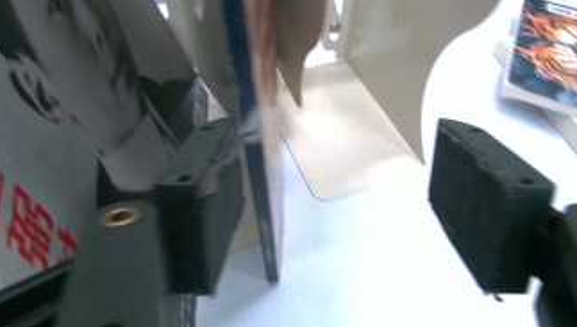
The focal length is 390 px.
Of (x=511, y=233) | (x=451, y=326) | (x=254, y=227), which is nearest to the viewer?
(x=511, y=233)

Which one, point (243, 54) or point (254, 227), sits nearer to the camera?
point (243, 54)

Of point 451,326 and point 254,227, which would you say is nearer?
point 451,326

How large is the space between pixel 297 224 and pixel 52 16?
0.16 m

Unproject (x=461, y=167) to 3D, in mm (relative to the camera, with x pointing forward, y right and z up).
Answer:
(91, 42, -1)

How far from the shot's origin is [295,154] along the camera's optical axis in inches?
10.76

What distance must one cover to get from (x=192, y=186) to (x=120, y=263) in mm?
19

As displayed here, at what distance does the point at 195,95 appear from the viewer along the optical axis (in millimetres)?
282

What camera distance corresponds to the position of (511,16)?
1.368ft

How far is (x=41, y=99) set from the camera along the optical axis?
0.12 meters

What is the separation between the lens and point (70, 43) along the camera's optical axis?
0.14m

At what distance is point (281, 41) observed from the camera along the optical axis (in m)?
0.21

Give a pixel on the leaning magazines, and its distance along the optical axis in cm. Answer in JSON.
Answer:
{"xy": [68, 100], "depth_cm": 13.7}

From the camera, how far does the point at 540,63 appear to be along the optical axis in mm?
313

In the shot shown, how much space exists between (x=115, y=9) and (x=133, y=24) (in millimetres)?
18

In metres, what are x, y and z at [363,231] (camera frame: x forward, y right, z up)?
(0.237, 0.046, -0.042)

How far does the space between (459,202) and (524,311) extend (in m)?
0.16

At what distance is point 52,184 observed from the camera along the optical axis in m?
0.12
